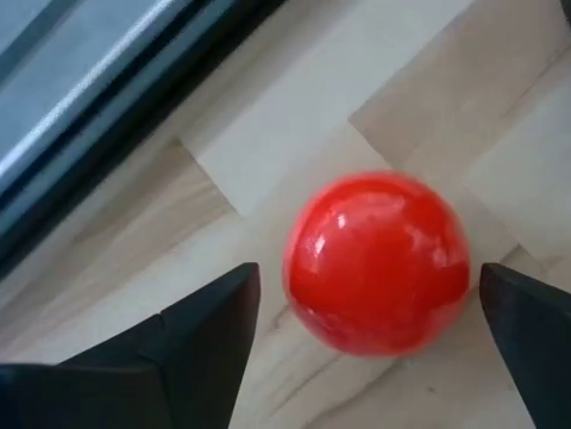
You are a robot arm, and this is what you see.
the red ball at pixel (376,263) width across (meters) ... 0.054
